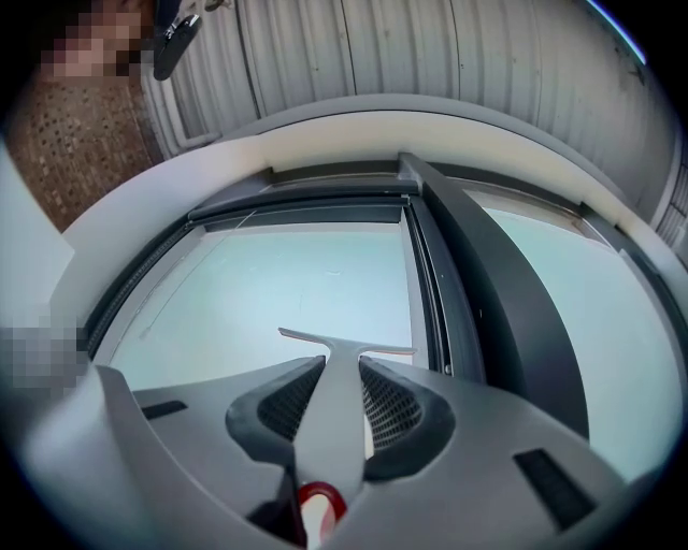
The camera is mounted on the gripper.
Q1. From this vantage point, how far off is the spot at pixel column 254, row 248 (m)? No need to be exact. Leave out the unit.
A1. 0.43

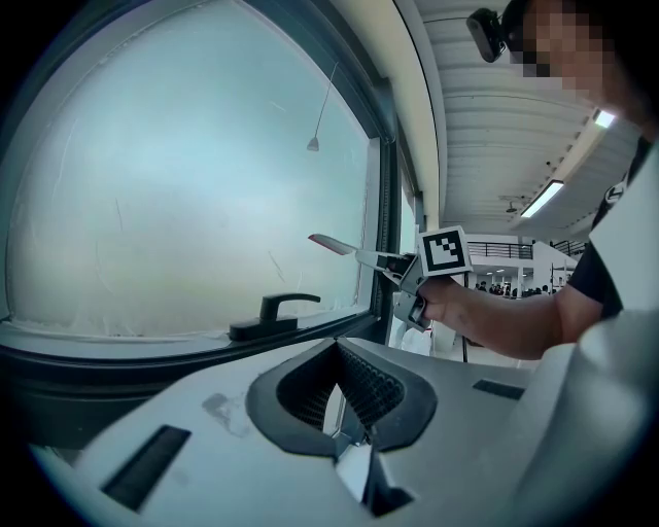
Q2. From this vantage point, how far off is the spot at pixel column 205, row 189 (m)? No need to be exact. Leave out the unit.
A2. 0.17

